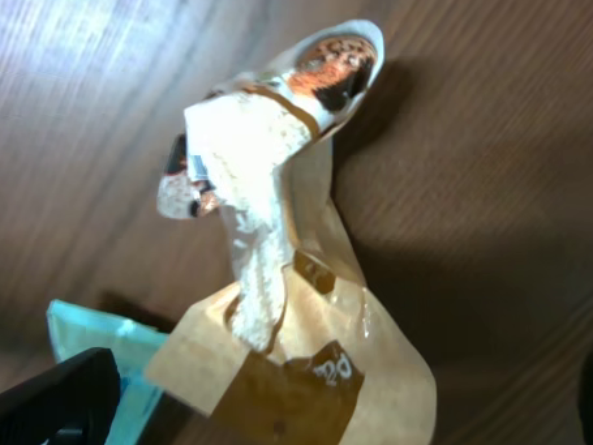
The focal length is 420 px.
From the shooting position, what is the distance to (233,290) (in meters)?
0.238

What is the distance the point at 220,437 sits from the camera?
0.971 feet

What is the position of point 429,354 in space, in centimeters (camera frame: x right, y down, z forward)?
(8.6, 8.5, 26.7)

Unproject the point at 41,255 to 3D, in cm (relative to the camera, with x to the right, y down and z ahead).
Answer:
(-15.2, 1.9, 25.8)

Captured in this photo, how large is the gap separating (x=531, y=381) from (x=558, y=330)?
0.132 feet

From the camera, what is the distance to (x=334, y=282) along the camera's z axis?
0.186m

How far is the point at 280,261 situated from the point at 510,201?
0.139 m

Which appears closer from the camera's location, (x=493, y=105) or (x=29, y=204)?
(x=493, y=105)

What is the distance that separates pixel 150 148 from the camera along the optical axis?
23.4 centimetres

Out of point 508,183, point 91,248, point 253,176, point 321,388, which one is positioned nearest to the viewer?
point 253,176

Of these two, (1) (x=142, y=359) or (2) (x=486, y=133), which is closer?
(2) (x=486, y=133)

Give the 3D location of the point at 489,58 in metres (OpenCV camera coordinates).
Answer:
(0.098, -0.084, 0.210)

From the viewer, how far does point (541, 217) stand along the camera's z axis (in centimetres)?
23.5

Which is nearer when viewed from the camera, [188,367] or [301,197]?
[301,197]

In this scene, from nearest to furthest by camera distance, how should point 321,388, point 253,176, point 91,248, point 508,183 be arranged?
point 253,176 → point 321,388 → point 508,183 → point 91,248

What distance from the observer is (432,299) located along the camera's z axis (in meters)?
0.254

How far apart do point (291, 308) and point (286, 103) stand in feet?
0.294

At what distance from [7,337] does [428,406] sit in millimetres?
263

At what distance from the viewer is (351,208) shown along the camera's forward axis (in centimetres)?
23.9

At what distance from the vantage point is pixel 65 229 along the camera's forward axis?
252 millimetres

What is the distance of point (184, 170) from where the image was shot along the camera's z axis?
0.688 ft

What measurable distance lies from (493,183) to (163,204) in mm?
178

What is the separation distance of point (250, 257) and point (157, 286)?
101 millimetres
